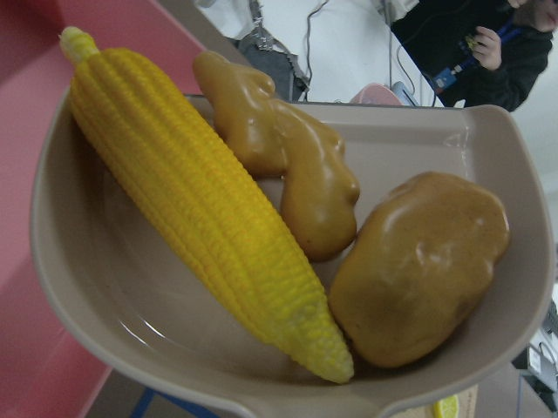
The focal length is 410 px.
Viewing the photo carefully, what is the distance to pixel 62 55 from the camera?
36.9cm

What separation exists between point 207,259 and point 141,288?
2.02 inches

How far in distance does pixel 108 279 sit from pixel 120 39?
10.93 inches

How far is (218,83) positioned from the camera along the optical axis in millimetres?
173

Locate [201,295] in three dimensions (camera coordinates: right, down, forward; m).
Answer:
(-0.034, 0.037, 0.178)

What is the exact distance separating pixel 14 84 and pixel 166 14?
0.457 ft

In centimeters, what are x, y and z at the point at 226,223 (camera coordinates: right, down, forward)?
(-1.8, 0.4, 14.0)

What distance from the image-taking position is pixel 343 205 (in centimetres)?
16.1

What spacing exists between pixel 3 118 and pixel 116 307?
0.818 ft

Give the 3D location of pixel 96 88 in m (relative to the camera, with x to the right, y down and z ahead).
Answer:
(-0.068, -0.046, 0.150)

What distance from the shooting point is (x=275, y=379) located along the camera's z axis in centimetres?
16.2

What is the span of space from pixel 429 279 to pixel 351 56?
2.977ft

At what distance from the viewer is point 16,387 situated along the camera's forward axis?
0.29 m

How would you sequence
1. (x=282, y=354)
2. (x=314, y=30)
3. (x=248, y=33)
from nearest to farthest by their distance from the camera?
(x=282, y=354)
(x=248, y=33)
(x=314, y=30)

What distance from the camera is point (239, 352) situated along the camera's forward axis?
6.68 inches

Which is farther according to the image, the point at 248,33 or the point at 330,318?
the point at 248,33

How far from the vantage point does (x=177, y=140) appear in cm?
14.6

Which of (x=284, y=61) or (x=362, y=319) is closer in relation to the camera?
(x=362, y=319)

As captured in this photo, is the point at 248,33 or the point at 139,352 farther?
the point at 248,33

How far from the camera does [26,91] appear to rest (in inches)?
13.44

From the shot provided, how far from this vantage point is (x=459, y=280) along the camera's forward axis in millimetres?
143

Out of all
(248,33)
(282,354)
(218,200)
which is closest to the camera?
(218,200)

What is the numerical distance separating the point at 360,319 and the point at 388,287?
15mm
